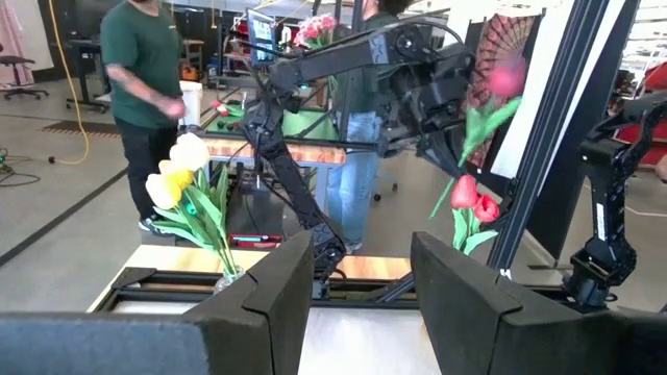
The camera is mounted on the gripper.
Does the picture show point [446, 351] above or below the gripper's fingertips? below
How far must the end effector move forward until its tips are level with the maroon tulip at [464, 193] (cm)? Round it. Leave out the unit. 36
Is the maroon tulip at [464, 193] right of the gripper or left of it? right
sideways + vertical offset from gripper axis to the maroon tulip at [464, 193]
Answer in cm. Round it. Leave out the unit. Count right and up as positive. (17, -11)
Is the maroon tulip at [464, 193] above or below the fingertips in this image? above
